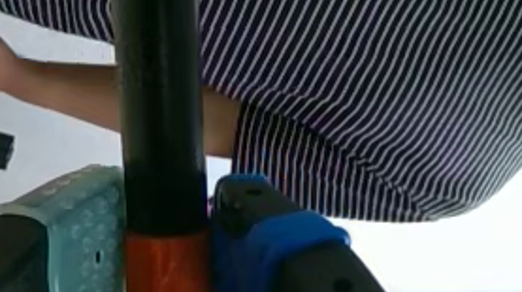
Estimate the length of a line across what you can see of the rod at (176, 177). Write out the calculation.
Actual span ≈ 1.2 cm
Opposite edges: (125, 180), (204, 176)
Apparent span = √((204 − 125)² + (180 − 176)²) = 79 px
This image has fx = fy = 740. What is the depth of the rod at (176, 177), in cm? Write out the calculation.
Depth = focal length × actual span ÷ apparent span = 740 × 1.2 ÷ 79 = 11.2 cm
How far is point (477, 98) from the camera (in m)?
0.65
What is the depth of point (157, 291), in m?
0.12
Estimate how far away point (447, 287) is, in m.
2.12
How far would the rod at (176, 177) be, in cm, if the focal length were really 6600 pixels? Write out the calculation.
Depth = focal length × actual span ÷ apparent span = 6600 × 1.2 ÷ 79 = 100.3 cm
